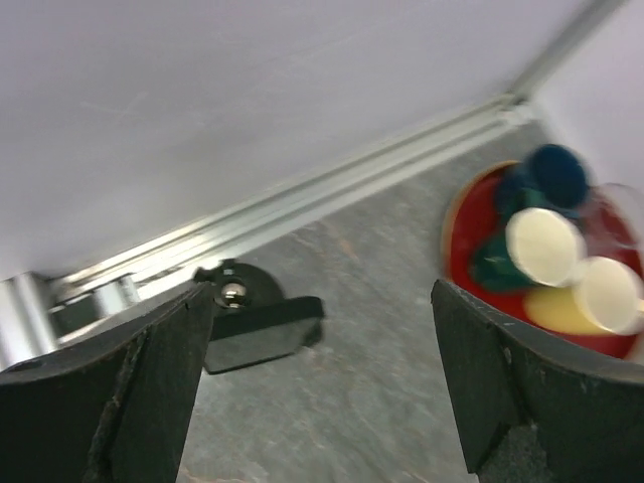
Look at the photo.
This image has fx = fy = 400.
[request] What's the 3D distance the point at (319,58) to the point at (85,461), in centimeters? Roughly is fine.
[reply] 33
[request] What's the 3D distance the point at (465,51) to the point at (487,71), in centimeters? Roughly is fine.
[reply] 11
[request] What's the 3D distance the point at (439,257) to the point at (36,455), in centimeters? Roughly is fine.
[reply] 49
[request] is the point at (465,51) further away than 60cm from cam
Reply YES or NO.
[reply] NO
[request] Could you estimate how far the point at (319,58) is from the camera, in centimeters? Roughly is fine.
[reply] 33
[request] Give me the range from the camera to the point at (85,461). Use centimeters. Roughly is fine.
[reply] 7
